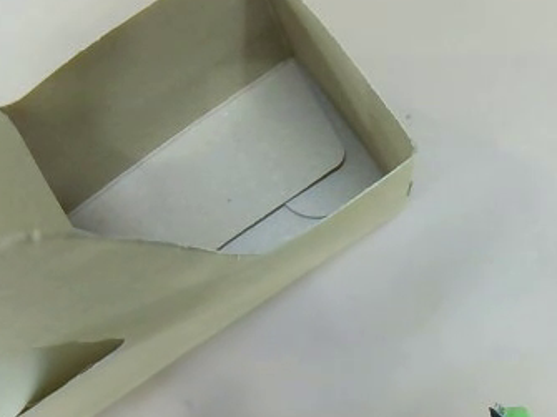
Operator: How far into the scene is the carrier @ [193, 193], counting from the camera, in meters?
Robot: ~0.262 m
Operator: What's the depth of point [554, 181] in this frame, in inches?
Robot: ~9.2 in
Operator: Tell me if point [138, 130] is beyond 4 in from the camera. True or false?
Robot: True
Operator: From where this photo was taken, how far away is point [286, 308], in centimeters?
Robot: ~24.5 cm
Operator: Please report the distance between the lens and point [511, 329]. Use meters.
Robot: ~0.225 m
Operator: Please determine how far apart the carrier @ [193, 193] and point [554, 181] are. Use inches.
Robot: ~6.1 in
